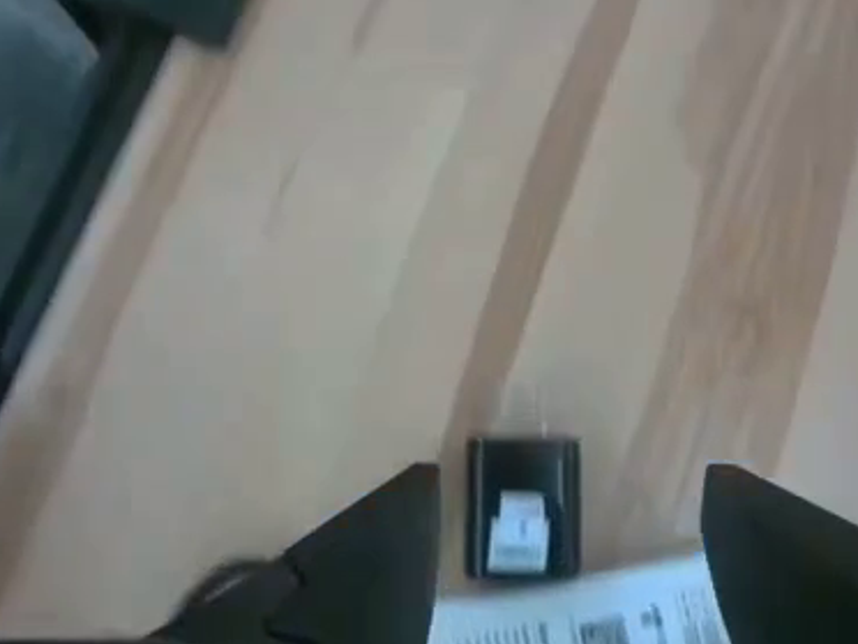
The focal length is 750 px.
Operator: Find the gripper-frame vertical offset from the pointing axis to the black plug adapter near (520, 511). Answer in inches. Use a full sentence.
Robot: For the arm to point straight at the black plug adapter near (520, 511), its up/down shift in the tool frame is 2.0 inches down.
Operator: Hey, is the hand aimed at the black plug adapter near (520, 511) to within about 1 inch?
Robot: No.
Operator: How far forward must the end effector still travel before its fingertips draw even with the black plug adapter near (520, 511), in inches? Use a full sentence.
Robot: Depth-wise, along the approach, the black plug adapter near (520, 511) lies in front of the fingers by 2.9 inches.
